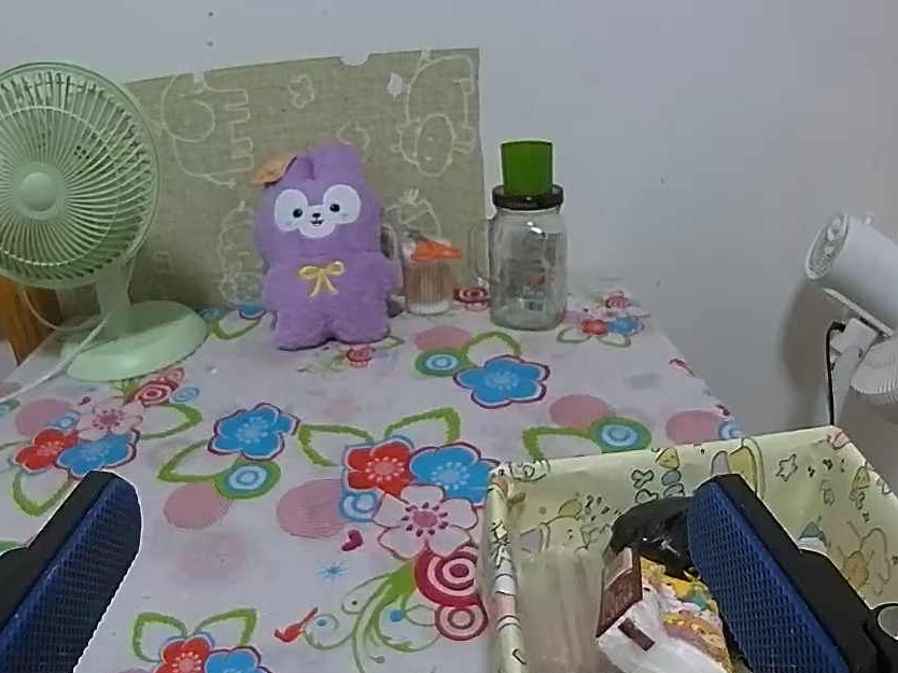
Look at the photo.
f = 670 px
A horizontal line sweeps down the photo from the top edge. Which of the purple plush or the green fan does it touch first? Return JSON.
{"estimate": "the green fan"}
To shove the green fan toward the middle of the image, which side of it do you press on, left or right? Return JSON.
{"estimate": "left"}
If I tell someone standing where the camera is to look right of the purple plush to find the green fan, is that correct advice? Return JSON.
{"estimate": "no"}
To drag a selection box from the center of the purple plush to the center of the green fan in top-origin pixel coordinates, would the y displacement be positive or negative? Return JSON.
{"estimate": "negative"}
